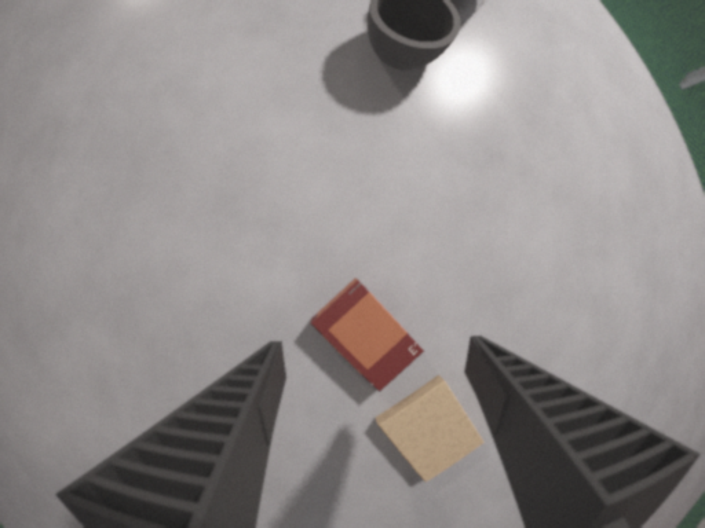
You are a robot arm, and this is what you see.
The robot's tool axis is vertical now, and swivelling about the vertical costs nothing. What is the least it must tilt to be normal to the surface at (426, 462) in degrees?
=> 0
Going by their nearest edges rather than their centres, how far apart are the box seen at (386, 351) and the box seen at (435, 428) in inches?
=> 0.8
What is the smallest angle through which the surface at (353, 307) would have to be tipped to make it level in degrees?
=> 0
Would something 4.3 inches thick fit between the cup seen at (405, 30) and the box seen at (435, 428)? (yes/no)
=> Yes.
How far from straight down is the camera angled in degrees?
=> 6
